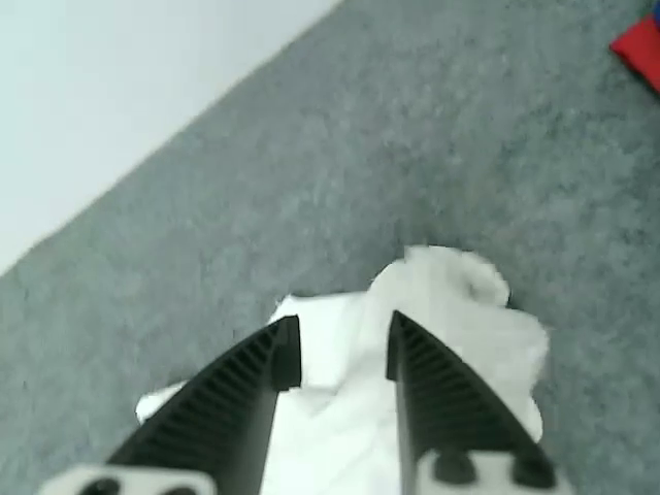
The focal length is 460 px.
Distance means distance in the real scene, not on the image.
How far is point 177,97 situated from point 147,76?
0.03 m

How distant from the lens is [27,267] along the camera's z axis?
456 mm

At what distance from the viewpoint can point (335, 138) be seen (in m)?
0.41

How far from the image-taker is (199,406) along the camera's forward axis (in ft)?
0.31

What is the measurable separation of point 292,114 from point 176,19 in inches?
5.00

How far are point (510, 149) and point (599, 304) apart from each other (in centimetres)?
13.2

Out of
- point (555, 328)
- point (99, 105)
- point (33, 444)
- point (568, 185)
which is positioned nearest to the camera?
point (555, 328)

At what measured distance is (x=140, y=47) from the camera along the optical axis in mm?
407

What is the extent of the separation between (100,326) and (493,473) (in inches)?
15.76

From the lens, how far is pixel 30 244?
1.527ft

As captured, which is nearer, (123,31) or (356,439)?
(356,439)

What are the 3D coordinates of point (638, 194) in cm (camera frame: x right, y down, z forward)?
(21.4, -3.7, 32.1)

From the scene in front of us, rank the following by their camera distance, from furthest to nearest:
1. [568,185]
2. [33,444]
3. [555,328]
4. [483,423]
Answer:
1. [33,444]
2. [568,185]
3. [555,328]
4. [483,423]

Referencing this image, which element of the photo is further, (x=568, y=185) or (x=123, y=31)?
(x=123, y=31)

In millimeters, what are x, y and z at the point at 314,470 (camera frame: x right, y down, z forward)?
(-9, 146, 307)

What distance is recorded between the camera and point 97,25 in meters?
0.38

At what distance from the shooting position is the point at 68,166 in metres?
0.44

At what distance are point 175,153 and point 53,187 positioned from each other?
11.8 centimetres

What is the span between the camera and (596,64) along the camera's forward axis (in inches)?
14.51

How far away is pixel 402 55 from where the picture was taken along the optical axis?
0.43 m

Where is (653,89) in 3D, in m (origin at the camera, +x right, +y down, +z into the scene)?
(0.243, -0.119, 0.347)

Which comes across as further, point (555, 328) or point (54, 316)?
point (54, 316)

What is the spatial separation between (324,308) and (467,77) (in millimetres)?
231
